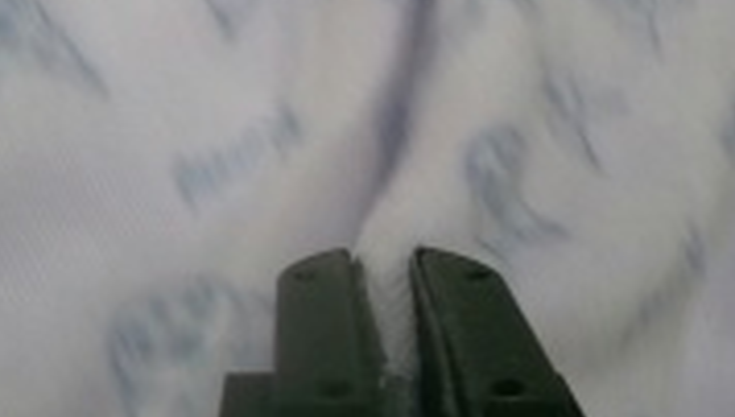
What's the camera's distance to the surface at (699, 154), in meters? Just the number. 0.176
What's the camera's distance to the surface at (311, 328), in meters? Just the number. 0.090
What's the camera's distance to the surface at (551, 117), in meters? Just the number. 0.167
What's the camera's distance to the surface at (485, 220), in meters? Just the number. 0.144
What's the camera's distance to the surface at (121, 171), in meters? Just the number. 0.134
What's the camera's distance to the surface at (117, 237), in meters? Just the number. 0.126
